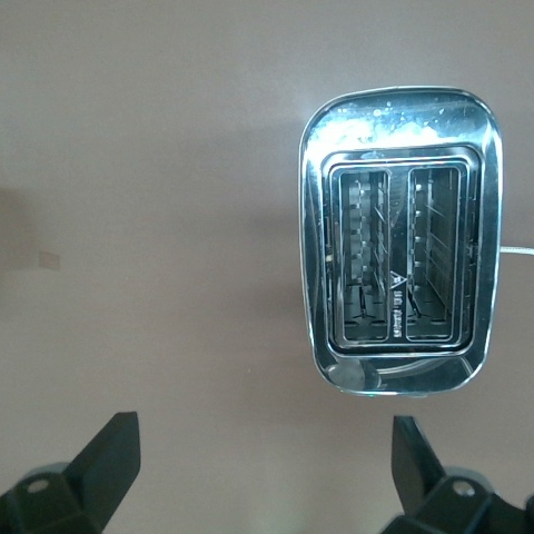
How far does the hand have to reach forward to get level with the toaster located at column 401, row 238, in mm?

183mm

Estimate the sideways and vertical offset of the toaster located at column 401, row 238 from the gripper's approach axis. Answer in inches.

right: 3.7in, then up: 2.5in

